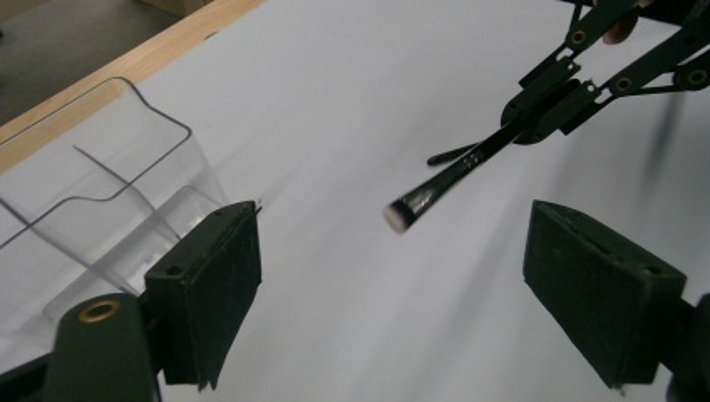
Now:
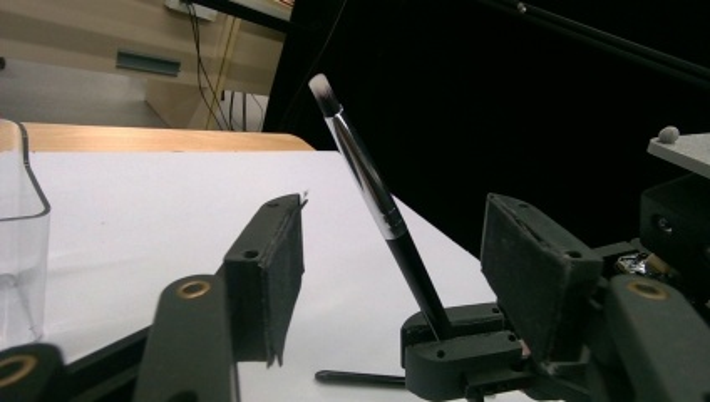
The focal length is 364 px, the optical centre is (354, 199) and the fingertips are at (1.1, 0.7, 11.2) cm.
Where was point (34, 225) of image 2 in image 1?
[186, 146]
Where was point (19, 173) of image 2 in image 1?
[146, 113]
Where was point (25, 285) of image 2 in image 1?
[201, 187]
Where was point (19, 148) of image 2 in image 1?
[132, 93]
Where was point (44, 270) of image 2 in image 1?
[209, 168]
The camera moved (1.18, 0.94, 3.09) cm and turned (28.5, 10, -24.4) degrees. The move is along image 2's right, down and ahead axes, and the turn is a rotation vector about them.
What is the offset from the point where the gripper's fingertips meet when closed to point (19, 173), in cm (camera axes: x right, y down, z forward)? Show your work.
In image 1: (146, 113)
Lens distortion: small
Corrected for the turn = (146, 113) rotated by (-28.5, -10, 24.4) degrees = (88, 194)
Shift in x = 88 - 19 = 69 px
Pixels from centre = 88 - 354 = -266 px
Depth = (focal length · move right - pixels from centre · move ahead) / shift = (364 · 1.18 - (-266) · 3.09) / 69 = (429.52 - (-821.94)) / 69 = 1251.46 / 69 = 18.1 cm
Right of the camera ≈ -16.9 cm
Down from the camera ≈ -1.3 cm
From the fingertips = (right, down, depth) - fingertips = (-16.9, -1.3, 18.1) - (1.1, 0.7, 11.2) = (-18.0, -2.0, 6.9) cm
Between the fingers? no
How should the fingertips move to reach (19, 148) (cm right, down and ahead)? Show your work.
In image 1: (132, 93)
Lens distortion: small
Corrected for the turn = (132, 93) rotated by (-28.5, -10, 24.4) degrees = (89, 172)
Shift in x = 89 - 19 = 70 px
Pixels from centre = 89 - 354 = -265 px
Depth = (focal length · move right - pixels from centre · move ahead) / shift = (364 · 1.18 - (-265) · 3.09) / 70 = (429.52 - (-818.85)) / 70 = 1248.37 / 70 = 17.8 cm
Right of the camera ≈ -16.6 cm
Down from the camera ≈ -2.6 cm
From the fingertips = (right, down, depth) - fingertips = (-16.6, -2.6, 17.8) - (1.1, 0.7, 11.2) = (-17.7, -3.3, 6.6) cm
Between the fingers? no
